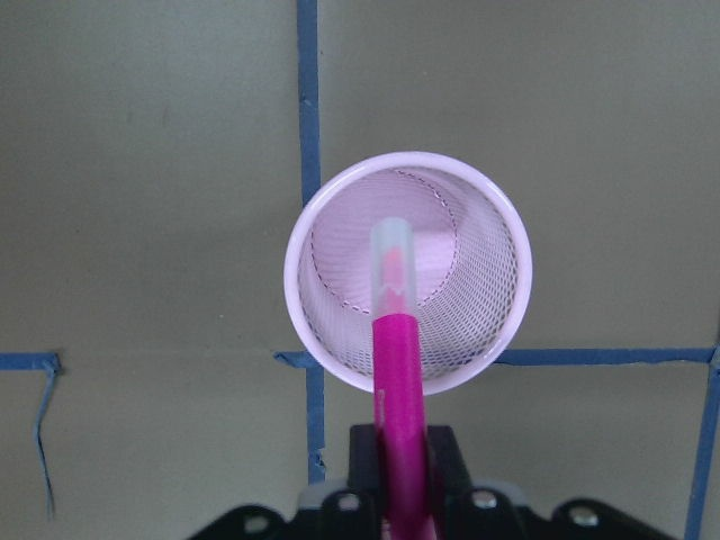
distance camera the spot at column 636, row 88
Roughly is fine. 275 millimeters
distance from camera to the spot at column 550, row 80? Roughly is fine. 272 millimeters
What's the distance from my viewpoint to the spot at column 357, row 176? Roughly is fine. 181 millimeters
What's the distance from my viewpoint to the spot at column 36, row 457? Roughly is fine. 297 millimeters
Could you estimate how far the spot at column 368, row 260 is from the camera? Roughly is fine. 282 millimeters
